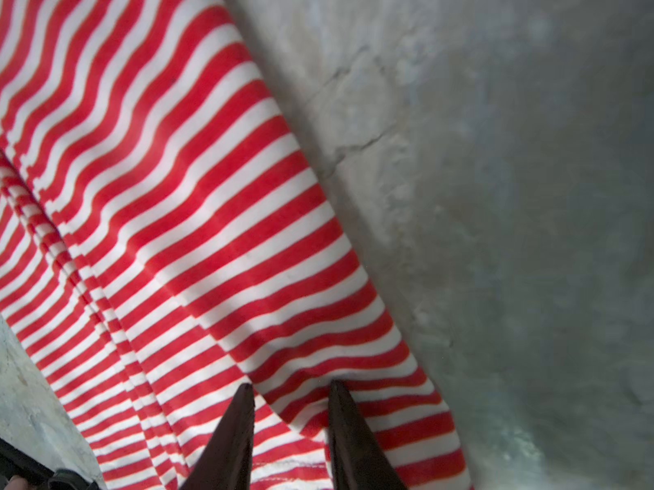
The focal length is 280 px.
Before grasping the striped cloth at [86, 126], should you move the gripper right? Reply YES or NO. NO
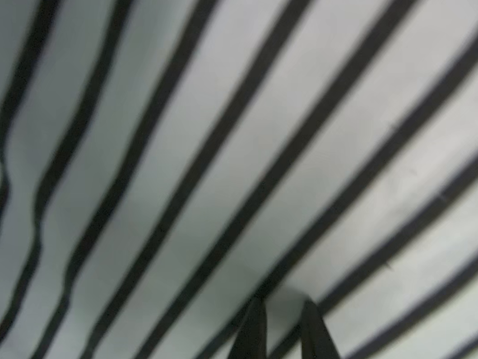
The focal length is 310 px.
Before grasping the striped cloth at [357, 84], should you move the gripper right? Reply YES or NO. YES
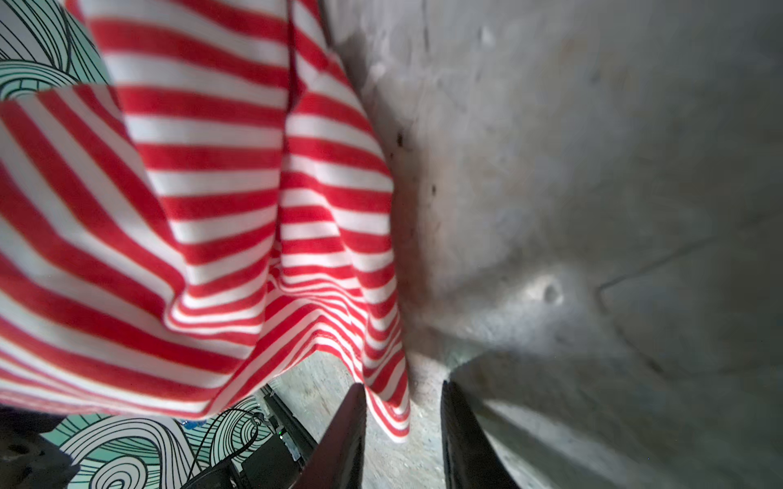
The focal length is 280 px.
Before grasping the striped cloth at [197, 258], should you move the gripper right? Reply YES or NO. NO
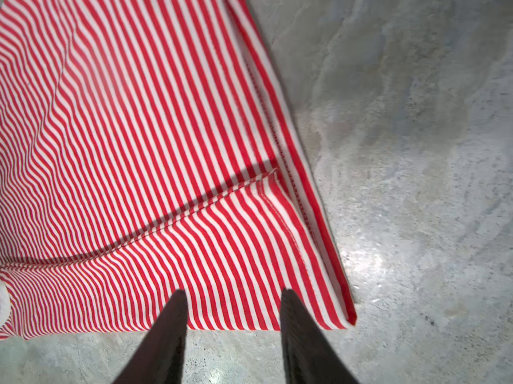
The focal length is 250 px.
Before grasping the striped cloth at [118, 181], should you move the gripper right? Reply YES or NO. NO
